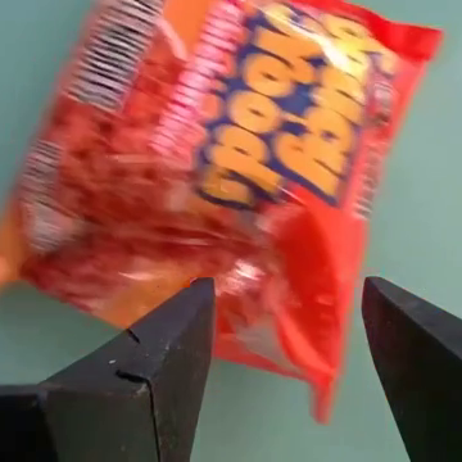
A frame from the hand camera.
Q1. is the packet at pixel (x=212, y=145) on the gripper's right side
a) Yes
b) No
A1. b

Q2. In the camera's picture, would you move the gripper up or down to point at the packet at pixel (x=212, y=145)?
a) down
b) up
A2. b

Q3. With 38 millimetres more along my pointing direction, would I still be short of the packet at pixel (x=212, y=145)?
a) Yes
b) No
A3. b

